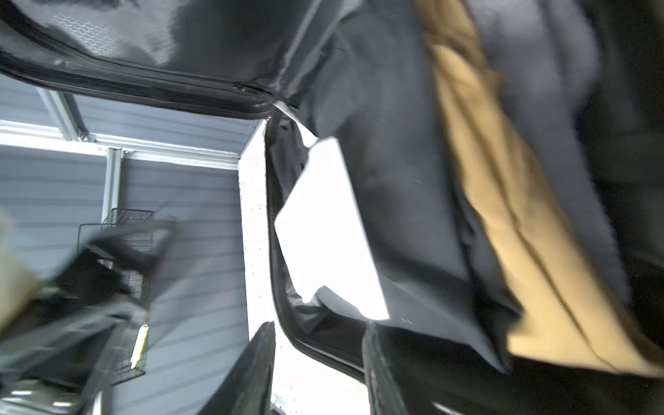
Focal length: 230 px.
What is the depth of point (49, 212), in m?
0.615
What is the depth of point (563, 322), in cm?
11.1
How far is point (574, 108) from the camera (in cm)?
12.7
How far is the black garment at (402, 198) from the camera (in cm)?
15.3
